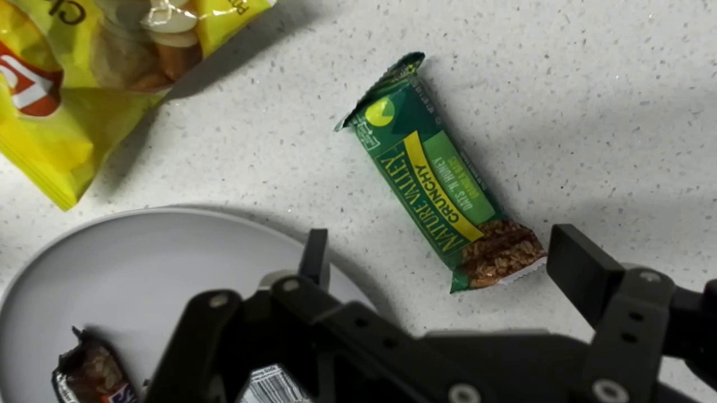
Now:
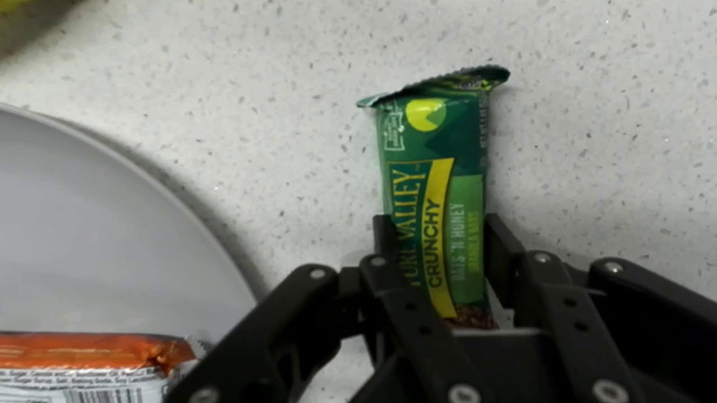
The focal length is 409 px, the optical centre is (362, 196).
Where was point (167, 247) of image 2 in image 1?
[273, 265]
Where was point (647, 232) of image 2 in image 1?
[630, 110]
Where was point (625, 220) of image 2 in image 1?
[607, 107]
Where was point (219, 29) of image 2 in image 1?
[248, 100]
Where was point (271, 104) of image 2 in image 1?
[303, 136]
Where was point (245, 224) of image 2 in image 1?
[319, 227]
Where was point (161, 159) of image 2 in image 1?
[245, 205]
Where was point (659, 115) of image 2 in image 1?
[597, 16]
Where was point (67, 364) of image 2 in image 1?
hidden
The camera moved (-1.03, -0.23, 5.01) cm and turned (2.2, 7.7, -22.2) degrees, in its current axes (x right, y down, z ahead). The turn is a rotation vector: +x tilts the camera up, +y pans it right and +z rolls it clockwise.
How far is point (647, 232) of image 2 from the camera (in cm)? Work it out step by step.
Match in image 1: (630, 110)
Lens distortion: small
Without the rotation = (630, 110) rotated by (-2.2, -7.7, 22.2) degrees = (566, 221)
Disparity in x = 566 − 647 = -81 px
Pixels from centre = 566 − 362 = 204 px
Depth = (focal length × move right − pixels from centre × move ahead) ÷ disparity = (409 × (-1.03) − 204 × 5.01) ÷ (-81) = (-421.27 − 1022.04) ÷ (-81) = -1443.31 ÷ (-81) = 17.8 cm
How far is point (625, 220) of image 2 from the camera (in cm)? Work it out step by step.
Match in image 1: (607, 107)
Lens distortion: small
Without the rotation = (607, 107) rotated by (-2.2, -7.7, 22.2) degrees = (549, 210)
Disparity in x = 549 − 625 = -76 px
Pixels from centre = 549 − 362 = 187 px
Depth = (focal length × move right − pixels from centre × move ahead) ÷ disparity = (409 × (-1.03) − 187 × 5.01) ÷ (-76) = (-421.27 − 936.87) ÷ (-76) = -1358.14 ÷ (-76) = 17.9 cm
